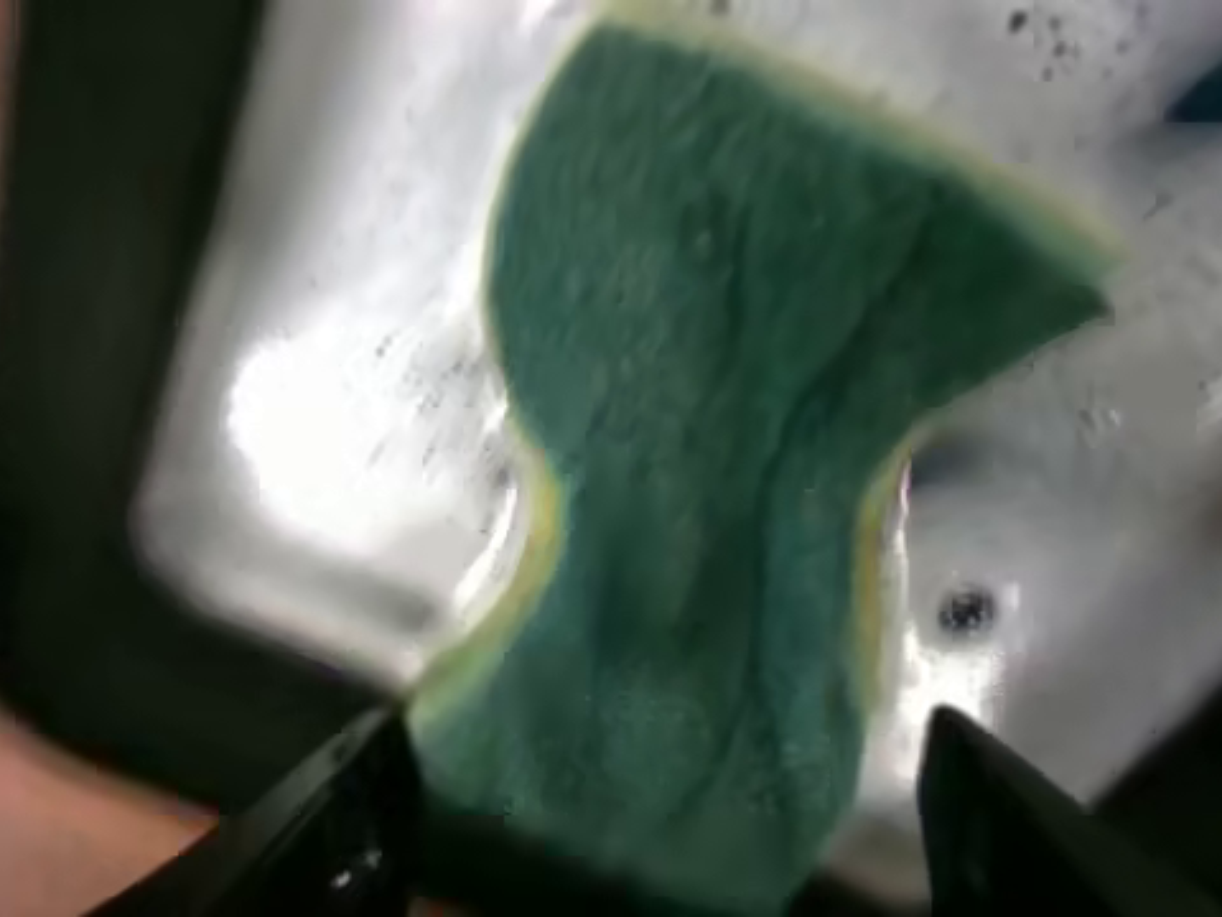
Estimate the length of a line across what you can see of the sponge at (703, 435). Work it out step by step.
Physical span ≈ 12.4 cm
Opposite edges: (507, 823), (866, 114)
Span in the image = sqrt((866 - 507)^2 + (823 - 114)^2) = 795 px
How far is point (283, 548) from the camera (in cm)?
14.5
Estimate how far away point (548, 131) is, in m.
0.106
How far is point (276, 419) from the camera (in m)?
0.134
